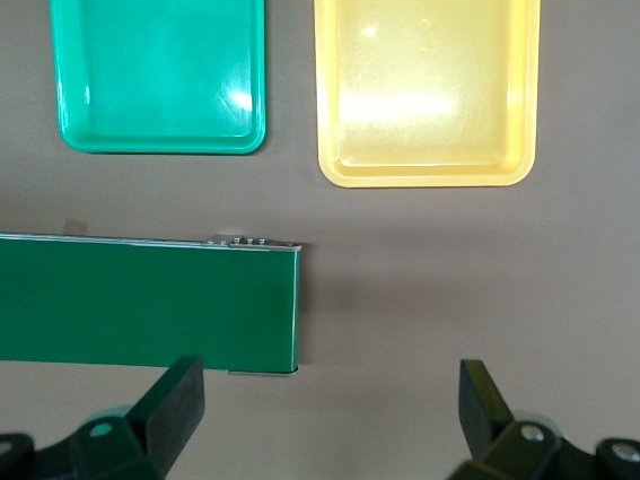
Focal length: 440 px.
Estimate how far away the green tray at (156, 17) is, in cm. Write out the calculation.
Physical size ≈ 25.2 cm
Edge pixels: (54, 45), (263, 45)
Size in pixels = 263 − 54 = 209 px
Depth = focal length × physical size / size in pixels = 440 × 25.2 / 209 = 53.1 cm
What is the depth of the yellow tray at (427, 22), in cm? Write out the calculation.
Physical size ≈ 26.4 cm
Edge pixels: (317, 62), (536, 62)
Size in pixels = 536 − 317 = 219 px
Depth = focal length × physical size / size in pixels = 440 × 26.4 / 219 = 53.0 cm
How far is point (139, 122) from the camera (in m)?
0.550
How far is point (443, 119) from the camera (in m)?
0.551
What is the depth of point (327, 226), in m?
0.568
